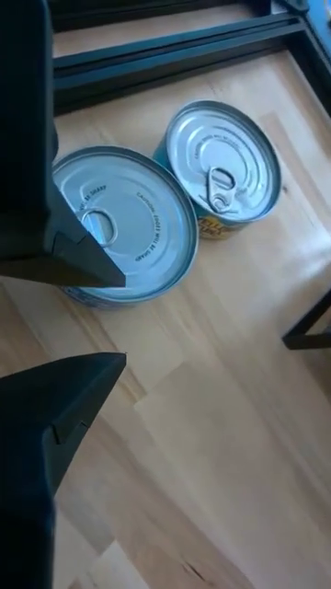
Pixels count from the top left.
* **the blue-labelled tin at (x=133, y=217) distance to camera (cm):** 15.9
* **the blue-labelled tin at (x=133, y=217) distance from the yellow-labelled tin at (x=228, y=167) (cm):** 7.9
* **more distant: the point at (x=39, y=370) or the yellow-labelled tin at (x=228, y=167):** yellow-labelled tin at (x=228, y=167)
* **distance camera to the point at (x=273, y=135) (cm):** 26.2
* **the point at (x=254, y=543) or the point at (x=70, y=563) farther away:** point at (x=254, y=543)
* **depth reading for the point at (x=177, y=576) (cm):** 16.0
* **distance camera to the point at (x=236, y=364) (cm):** 20.1
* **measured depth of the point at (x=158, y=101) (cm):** 22.2
